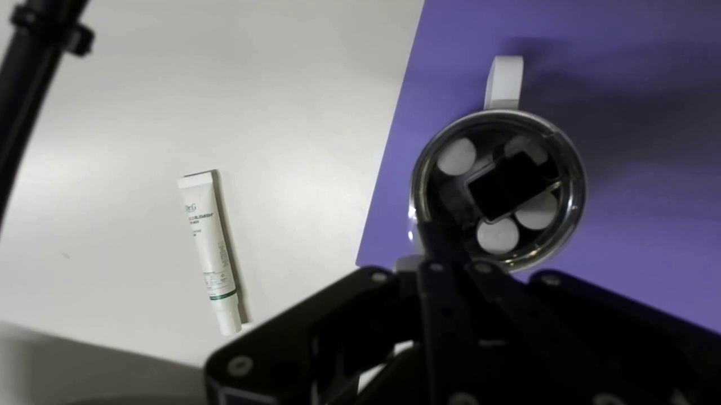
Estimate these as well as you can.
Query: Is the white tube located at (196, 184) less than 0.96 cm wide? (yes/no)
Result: no
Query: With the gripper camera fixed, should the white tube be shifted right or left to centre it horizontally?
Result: right
